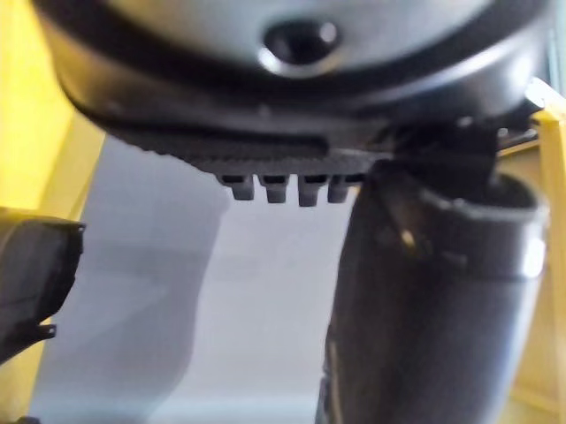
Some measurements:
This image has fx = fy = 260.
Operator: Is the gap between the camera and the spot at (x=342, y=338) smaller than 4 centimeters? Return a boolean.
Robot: false
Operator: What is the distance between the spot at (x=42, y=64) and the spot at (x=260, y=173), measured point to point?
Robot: 38.8 centimeters
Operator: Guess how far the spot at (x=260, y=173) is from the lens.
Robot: 7.8 centimeters
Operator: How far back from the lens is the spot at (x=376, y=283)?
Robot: 5.6 centimeters
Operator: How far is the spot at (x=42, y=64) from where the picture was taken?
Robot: 29.2 centimeters
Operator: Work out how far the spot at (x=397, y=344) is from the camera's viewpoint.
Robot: 5.4 centimeters
